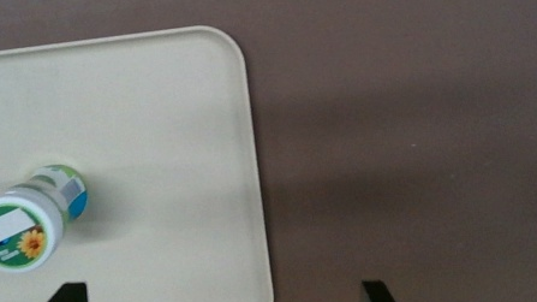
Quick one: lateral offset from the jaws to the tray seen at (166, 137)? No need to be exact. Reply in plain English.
Lining my fingers up with the tray seen at (166, 137) takes a sideways move of 6 cm left.
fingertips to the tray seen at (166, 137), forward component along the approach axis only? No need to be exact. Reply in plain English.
Measured along the approach axis, the fingertips are short of the tray seen at (166, 137) by 23 cm.
